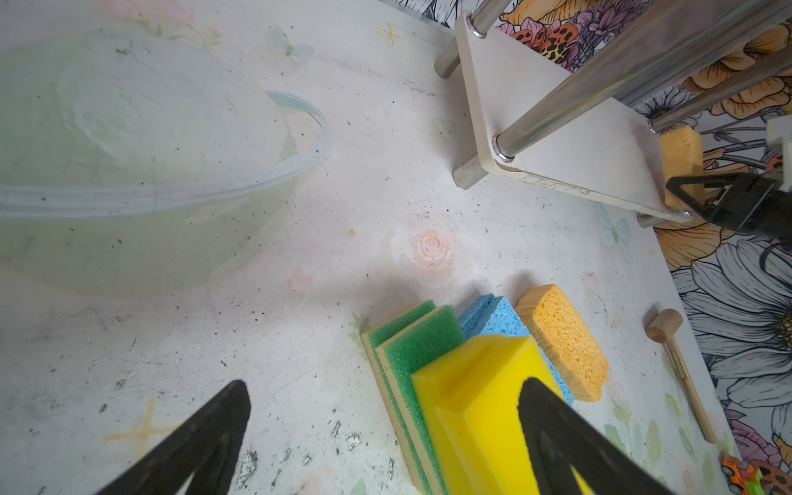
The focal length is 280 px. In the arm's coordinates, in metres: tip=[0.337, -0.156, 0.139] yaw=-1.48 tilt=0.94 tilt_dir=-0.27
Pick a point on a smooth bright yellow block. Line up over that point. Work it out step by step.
Smooth bright yellow block: pixel (479, 394)
Spot straight below the gripper: (305, 378)
Offset right in the picture ≈ 0.070 m
Offset up in the picture ≈ -0.004 m
Picture right, in the arm's axes = (cos(yaw), sin(yaw)) = (cos(-1.48), sin(-1.48)) = (0.091, -0.996)
Picture up, in the arm's axes = (-sin(yaw), cos(yaw)) = (0.996, 0.091)
Move = offset right × picture right + offset up × picture up = 0.070 × (0.091, -0.996) + (-0.004) × (0.996, 0.091) = (0.002, -0.070) m
New position = tip + move = (0.337, -0.156) + (0.002, -0.070) = (0.339, -0.226) m
Length of the move = √(0.002² + (-0.070)²) = 0.070 m
Already lined up (within 0.02 m)? 0.070 ≥ 0.02, so no
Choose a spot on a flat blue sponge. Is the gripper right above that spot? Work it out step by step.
Flat blue sponge: pixel (493, 316)
Spot straight below the gripper: (305, 378)
Offset right in the picture ≈ 0.163 m
Offset up in the picture ≈ 0.045 m
Picture right, in the arm's axes = (cos(yaw), sin(yaw)) = (cos(-1.48), sin(-1.48)) = (0.091, -0.996)
Picture up, in the arm's axes = (-sin(yaw), cos(yaw)) = (0.996, 0.091)
Move = offset right × picture right + offset up × picture up = 0.163 × (0.091, -0.996) + 0.045 × (0.996, 0.091) = (0.060, -0.158) m
New position = tip + move = (0.337, -0.156) + (0.060, -0.158) = (0.397, -0.314) m
Length of the move = √(0.060² + (-0.158)²) = 0.169 m
Lined up (within 0.02 m)? 0.169 ≥ 0.02, so no
